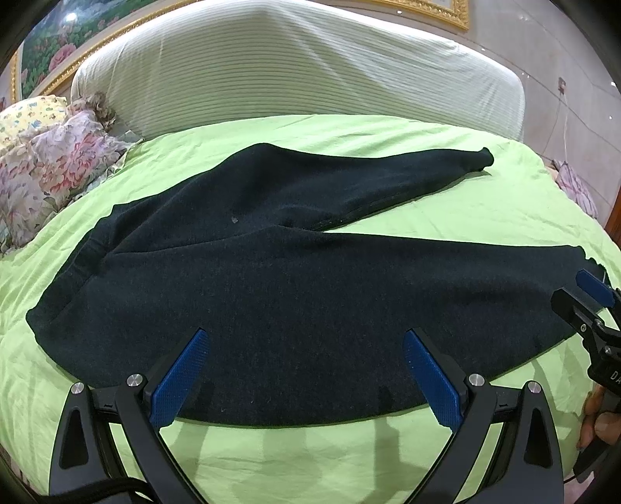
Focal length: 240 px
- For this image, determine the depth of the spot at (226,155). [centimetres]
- I'd say 39.2 cm.
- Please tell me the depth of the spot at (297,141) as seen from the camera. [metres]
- About 0.429 m from the camera.
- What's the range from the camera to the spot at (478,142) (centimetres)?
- Approximately 43.8 cm.
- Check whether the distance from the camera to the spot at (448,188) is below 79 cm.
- yes
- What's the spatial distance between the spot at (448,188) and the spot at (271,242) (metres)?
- Just about 0.295 m.
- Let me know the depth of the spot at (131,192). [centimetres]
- It's about 33.1 cm away.
